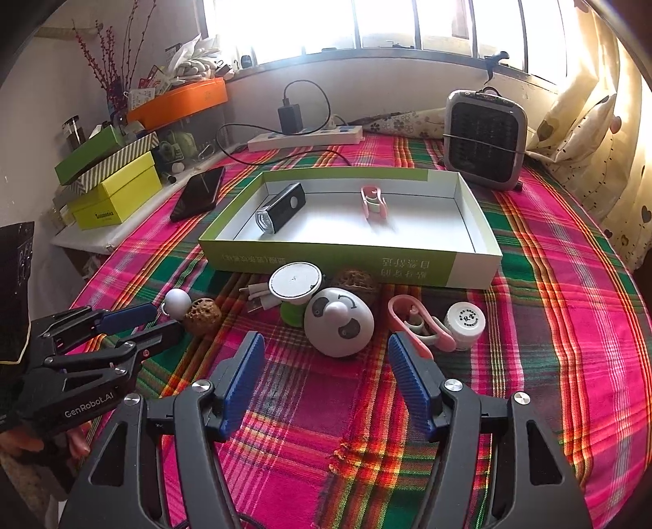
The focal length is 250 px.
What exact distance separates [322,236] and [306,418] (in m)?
0.161

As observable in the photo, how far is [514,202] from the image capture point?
0.828 ft

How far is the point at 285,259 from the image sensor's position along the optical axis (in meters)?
0.190

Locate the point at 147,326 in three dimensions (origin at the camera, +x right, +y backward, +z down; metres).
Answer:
(-0.159, -0.181, 0.048)

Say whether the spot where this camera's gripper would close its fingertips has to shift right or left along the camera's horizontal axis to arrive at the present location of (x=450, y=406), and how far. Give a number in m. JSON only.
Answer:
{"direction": "right", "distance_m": 0.040}

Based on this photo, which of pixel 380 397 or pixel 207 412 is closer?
pixel 207 412

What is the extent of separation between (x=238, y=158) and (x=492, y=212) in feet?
1.634

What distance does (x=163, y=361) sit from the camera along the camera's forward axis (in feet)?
0.507

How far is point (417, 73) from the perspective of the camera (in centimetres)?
40.4

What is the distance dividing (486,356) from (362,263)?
0.108 m

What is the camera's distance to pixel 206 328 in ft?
0.530

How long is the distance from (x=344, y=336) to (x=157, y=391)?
0.140 meters

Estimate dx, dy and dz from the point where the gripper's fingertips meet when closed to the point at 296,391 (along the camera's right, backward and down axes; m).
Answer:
(-0.017, -0.005, 0.033)

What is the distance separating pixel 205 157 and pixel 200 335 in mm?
561

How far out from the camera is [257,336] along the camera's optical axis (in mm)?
106

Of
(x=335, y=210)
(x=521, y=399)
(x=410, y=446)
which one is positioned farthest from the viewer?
(x=335, y=210)

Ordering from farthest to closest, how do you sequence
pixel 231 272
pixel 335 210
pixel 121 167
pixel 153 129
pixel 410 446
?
pixel 153 129
pixel 121 167
pixel 335 210
pixel 231 272
pixel 410 446

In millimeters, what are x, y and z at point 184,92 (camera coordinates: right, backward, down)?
(-313, -387, -405)

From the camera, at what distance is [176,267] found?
235mm

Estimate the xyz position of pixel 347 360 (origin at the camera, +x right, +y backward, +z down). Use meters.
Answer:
(0.014, -0.145, 0.053)

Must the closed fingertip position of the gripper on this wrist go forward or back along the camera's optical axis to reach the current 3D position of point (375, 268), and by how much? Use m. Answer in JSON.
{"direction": "forward", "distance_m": 0.046}

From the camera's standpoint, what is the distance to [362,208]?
0.861 feet

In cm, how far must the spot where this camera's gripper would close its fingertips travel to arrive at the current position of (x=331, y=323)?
1.6

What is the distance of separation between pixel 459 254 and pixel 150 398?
237 mm

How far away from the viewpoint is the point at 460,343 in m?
0.129

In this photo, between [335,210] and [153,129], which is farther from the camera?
[153,129]

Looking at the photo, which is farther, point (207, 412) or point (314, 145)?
point (314, 145)
